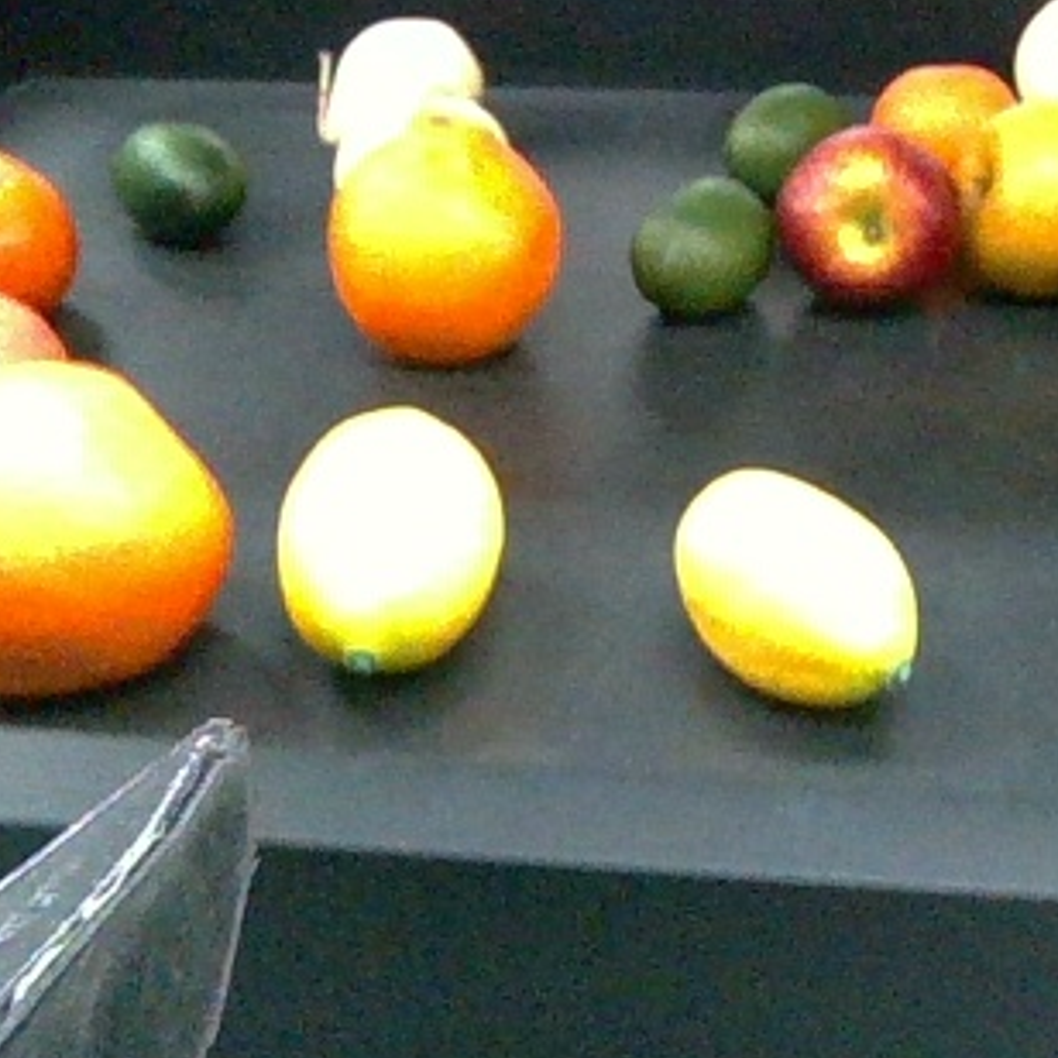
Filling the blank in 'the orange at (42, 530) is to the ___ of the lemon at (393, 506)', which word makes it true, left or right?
Left.

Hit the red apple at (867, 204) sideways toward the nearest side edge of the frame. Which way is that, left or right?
Right.

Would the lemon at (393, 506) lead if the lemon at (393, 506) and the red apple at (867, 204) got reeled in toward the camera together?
Yes.

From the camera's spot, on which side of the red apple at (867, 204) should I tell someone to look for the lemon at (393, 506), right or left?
Left.

